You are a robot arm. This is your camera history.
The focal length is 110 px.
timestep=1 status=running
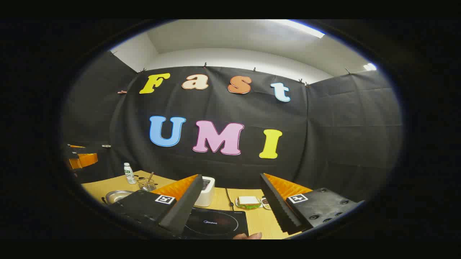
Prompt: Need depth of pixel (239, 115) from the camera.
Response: Roughly 75.2 centimetres

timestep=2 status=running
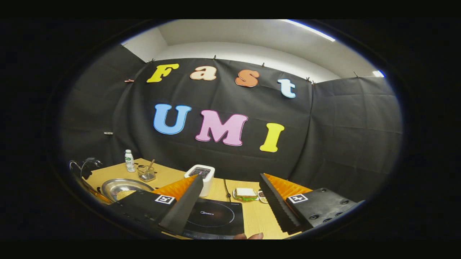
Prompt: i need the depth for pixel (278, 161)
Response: Roughly 80.6 centimetres

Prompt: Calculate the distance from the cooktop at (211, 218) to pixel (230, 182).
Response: Roughly 41.3 centimetres

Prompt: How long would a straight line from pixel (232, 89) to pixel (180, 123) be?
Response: Roughly 49.3 centimetres

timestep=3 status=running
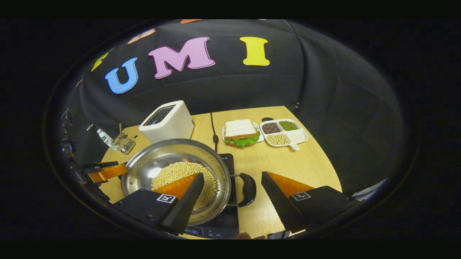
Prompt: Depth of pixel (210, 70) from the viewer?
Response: Roughly 43.2 centimetres

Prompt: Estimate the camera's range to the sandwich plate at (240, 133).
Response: Roughly 31.1 centimetres

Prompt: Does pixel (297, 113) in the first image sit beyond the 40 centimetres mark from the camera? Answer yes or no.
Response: Yes

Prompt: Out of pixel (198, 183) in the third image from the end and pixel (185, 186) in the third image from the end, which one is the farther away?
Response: Pixel (198, 183) in the third image from the end

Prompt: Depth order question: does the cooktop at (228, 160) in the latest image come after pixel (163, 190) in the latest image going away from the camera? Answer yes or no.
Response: Yes

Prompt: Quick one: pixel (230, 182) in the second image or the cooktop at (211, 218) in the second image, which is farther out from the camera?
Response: Pixel (230, 182) in the second image

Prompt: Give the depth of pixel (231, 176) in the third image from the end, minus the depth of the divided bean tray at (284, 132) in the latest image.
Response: 41.5 centimetres

